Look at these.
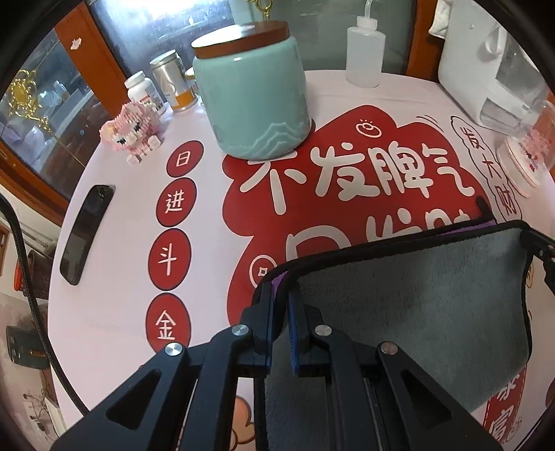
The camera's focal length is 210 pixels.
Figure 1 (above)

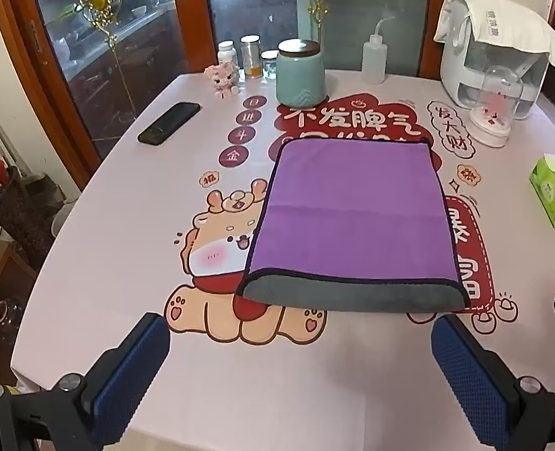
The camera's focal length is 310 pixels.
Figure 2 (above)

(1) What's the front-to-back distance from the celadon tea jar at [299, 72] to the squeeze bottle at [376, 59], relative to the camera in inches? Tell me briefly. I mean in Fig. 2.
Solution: Just about 3.6in.
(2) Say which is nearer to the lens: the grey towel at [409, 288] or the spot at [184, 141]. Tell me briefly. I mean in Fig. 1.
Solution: The grey towel at [409, 288] is in front.
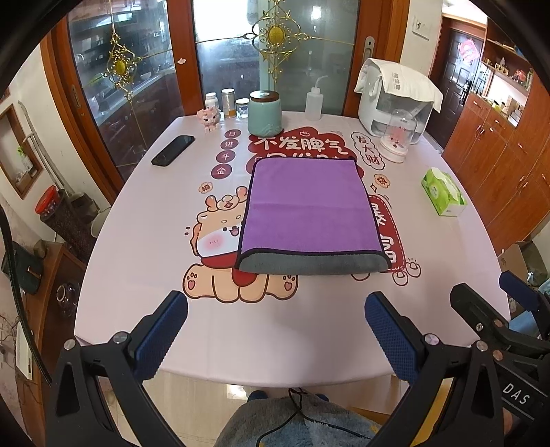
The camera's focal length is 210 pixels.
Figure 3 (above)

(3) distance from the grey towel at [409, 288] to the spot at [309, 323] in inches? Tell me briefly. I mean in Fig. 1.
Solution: Around 4.3in, point to point.
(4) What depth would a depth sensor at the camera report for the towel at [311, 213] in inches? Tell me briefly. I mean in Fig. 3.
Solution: The depth is 17.6in.
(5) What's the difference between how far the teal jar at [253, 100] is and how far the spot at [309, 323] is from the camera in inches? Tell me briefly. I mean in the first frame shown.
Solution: 2.8in, approximately.
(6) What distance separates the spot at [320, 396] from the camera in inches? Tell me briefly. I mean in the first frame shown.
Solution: I'd say 4.4in.
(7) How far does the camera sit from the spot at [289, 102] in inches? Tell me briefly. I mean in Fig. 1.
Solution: The depth is 6.5in.
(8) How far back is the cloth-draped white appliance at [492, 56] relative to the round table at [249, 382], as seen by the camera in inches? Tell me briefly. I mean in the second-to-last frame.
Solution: 7.9in.
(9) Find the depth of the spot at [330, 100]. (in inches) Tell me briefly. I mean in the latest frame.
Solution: It's about 29.7in away.
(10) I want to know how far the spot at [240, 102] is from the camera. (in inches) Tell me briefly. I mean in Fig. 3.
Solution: Around 26.6in.
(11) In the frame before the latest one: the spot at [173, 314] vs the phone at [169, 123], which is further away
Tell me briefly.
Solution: The phone at [169, 123].
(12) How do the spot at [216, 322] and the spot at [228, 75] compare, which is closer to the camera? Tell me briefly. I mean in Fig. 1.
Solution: The spot at [228, 75] sits closer.
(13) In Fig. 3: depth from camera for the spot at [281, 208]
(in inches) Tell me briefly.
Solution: 17.9in.
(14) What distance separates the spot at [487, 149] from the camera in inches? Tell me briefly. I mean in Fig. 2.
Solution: It's roughly 21.3in from the lens.
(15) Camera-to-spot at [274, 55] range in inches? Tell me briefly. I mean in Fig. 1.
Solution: I'd estimate 4.8in.
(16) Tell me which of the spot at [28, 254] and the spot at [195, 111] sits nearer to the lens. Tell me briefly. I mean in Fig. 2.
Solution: Going with the spot at [195, 111].
